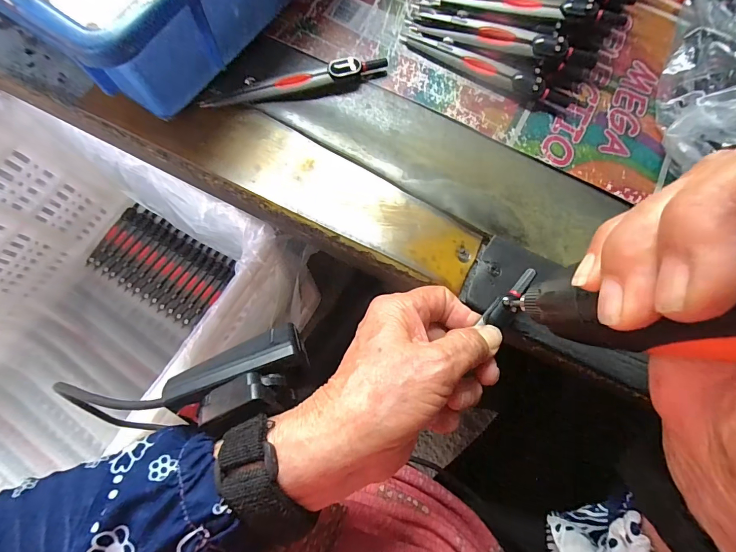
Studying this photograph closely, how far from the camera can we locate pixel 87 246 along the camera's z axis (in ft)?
1.83

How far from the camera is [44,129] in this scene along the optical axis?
42.0 cm

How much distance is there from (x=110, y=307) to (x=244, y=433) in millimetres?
528

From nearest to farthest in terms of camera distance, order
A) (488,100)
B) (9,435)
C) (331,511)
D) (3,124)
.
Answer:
(331,511), (488,100), (3,124), (9,435)

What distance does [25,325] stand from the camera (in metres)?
0.53

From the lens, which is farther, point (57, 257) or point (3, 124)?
point (57, 257)

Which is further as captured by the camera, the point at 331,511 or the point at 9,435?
the point at 9,435

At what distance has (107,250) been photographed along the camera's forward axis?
1.883 feet

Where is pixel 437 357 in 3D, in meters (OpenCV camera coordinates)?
(0.032, 0.038, 0.167)

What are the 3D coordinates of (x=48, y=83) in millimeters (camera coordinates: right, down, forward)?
(-225, -136, 255)

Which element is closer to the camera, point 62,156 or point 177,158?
point 177,158

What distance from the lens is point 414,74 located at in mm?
269

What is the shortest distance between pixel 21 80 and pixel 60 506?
0.925ft

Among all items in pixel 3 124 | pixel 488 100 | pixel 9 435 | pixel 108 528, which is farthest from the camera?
pixel 9 435

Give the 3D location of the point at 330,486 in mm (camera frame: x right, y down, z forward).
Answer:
(-16, 90, 155)

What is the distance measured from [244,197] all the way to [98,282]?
466mm

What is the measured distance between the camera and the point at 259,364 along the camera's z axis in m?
0.18

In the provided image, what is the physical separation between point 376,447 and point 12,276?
1.933 ft

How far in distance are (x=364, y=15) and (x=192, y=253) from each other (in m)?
0.43

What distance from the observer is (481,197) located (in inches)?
9.43

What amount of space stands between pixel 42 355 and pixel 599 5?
0.75 m

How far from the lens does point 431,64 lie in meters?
0.27

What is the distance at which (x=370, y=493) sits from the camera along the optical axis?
10.50 inches
